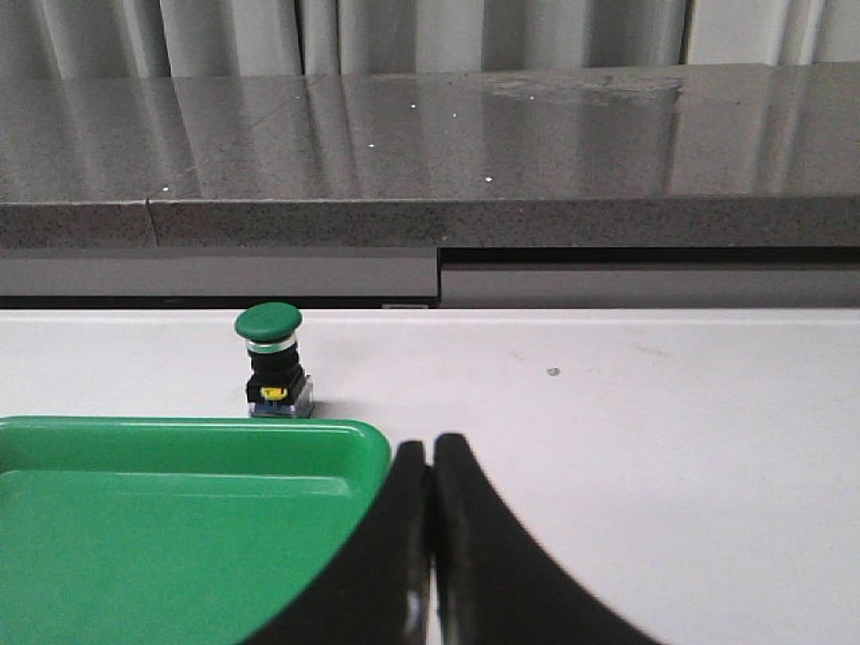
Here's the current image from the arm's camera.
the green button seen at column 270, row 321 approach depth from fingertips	262 millimetres
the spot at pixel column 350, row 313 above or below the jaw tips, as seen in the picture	above
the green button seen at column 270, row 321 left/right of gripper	left
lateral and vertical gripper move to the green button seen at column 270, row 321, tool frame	left by 93 millimetres, then down by 72 millimetres
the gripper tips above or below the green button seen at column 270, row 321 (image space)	below
